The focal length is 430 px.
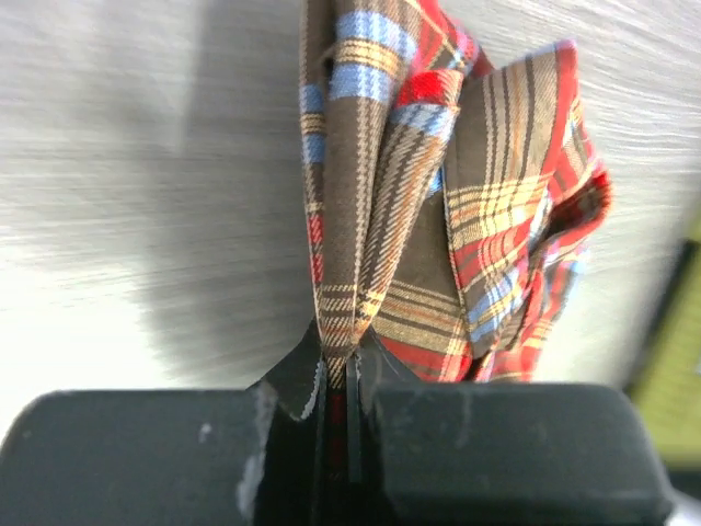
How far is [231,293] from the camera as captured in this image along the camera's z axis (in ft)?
0.643

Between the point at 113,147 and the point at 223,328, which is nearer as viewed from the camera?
the point at 113,147

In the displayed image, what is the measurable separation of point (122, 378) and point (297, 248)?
0.095 meters

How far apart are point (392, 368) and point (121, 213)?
0.406 ft

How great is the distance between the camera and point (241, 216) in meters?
0.186

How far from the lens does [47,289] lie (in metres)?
0.156

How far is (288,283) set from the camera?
210mm

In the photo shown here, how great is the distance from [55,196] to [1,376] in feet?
0.233

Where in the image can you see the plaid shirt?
(416, 208)

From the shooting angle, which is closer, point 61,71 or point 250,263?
point 61,71

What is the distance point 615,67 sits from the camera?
0.289m

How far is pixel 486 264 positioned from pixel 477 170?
0.035m

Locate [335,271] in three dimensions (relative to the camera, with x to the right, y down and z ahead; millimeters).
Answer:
(-4, 1, 98)

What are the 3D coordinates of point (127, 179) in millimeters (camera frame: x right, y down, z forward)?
(-82, -32, 157)

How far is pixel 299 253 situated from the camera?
208mm

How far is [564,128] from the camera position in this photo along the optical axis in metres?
0.145

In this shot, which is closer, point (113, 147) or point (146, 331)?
point (113, 147)

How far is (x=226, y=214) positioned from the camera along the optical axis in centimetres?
18.2
